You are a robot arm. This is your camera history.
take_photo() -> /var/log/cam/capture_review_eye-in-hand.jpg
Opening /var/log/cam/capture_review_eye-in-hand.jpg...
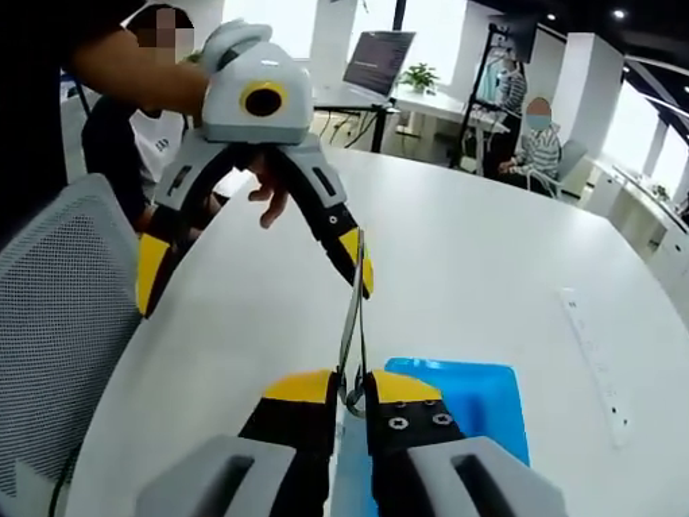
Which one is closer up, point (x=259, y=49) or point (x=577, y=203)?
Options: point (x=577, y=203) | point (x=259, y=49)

point (x=259, y=49)

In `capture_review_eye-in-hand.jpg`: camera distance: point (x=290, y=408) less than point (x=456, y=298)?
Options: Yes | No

Yes

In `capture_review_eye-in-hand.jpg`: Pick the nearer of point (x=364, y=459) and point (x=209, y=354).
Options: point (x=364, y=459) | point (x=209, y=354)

point (x=364, y=459)

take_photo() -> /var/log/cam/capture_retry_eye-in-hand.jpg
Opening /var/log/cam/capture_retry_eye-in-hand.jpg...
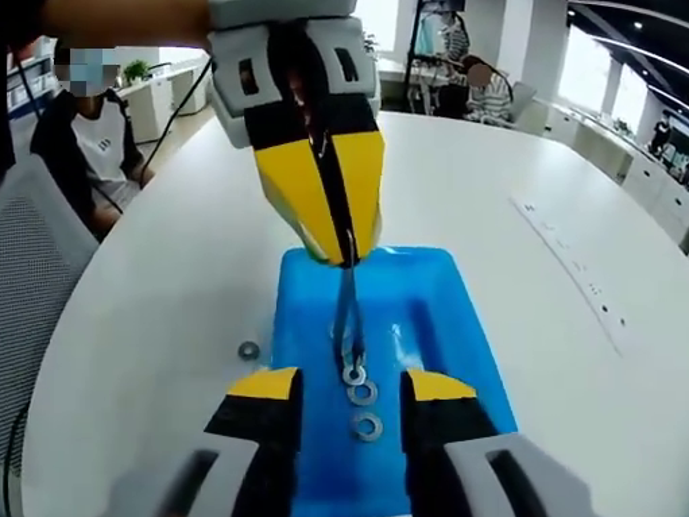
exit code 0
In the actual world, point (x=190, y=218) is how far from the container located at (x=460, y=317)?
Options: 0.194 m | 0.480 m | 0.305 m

0.305 m

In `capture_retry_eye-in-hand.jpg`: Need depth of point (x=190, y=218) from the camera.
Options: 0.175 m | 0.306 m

0.306 m

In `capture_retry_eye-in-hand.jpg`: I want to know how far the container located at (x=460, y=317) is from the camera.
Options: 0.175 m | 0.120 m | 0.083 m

0.175 m

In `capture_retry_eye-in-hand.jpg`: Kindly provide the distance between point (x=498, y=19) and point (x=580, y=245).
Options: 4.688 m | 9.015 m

4.688 m

